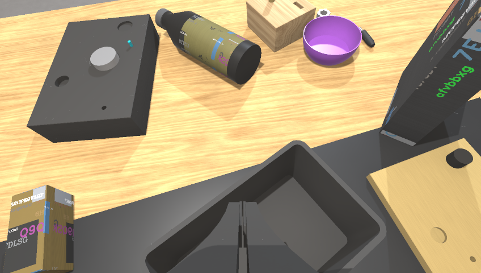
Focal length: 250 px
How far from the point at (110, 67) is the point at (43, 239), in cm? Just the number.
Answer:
21.9
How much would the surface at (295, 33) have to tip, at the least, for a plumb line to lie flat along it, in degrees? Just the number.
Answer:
0
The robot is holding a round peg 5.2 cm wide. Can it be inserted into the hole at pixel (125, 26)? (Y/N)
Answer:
N.
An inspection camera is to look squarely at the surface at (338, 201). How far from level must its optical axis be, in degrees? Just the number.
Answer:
0
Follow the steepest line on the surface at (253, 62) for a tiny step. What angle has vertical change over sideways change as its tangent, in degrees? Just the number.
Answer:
90
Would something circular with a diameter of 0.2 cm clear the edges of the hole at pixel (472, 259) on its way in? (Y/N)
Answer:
Y.
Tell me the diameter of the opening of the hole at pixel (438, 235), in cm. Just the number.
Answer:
1.5
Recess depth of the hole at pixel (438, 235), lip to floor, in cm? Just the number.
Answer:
0.3
